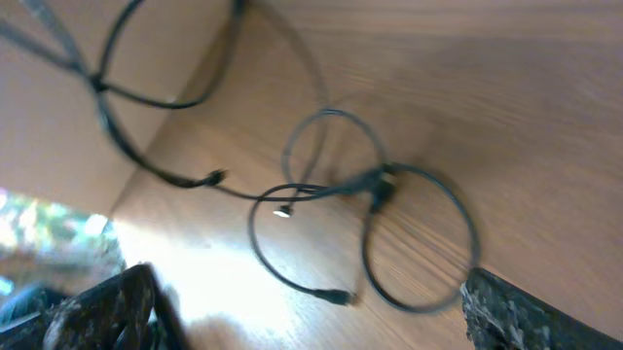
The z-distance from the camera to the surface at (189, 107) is 86.3 centimeters.
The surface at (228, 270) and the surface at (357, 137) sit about 29.3 centimeters from each other.
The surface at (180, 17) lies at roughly 87.5 centimeters from the camera.
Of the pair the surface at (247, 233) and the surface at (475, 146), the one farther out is the surface at (247, 233).
